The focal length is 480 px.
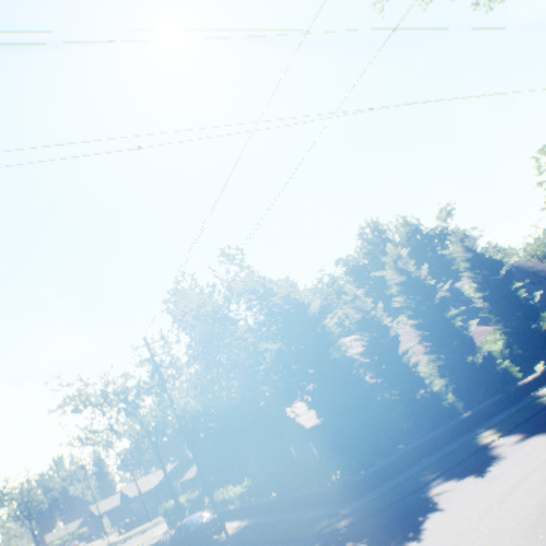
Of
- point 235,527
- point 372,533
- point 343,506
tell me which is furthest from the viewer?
point 235,527

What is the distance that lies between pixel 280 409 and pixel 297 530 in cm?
909

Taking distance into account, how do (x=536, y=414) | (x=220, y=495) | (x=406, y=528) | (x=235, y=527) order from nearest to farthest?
(x=406, y=528)
(x=536, y=414)
(x=235, y=527)
(x=220, y=495)

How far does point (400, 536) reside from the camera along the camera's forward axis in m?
13.5

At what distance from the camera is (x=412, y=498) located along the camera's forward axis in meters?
17.0

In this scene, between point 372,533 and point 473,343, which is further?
point 473,343

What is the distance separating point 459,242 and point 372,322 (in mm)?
11478

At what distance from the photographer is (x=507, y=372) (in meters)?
27.8

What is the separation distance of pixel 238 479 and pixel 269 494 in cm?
2483

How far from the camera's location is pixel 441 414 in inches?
1018

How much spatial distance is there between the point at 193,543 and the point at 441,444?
14.2 m

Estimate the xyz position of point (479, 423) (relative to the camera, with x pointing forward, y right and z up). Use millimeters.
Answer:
(25395, 9939, -7590)

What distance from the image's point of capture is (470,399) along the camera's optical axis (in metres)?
27.3

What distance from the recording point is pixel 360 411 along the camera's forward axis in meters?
24.5

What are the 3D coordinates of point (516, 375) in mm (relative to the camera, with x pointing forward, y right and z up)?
(27620, 12596, -5579)

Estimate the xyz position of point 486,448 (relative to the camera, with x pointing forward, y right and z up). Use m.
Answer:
(19.87, 8.07, -6.93)

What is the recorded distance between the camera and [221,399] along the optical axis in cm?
2798

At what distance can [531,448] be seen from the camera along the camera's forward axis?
55.5 feet

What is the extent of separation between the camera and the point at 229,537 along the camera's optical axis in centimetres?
2456

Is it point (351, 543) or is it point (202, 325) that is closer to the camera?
point (351, 543)

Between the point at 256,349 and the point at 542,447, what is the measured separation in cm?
1406

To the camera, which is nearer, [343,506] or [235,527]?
[343,506]

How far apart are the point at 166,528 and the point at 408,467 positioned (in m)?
33.2
